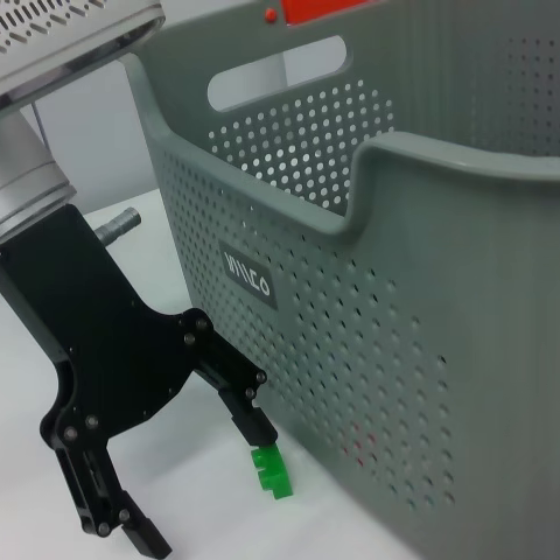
So how far away from us is the green block in this picture? Tell me briefly. Answer: That's 345 mm.
Please, the length of the green block? Tell me briefly. Answer: Around 25 mm, longest side.
From this photo, how wide is the green block? Tell me briefly. Answer: Probably around 14 mm.
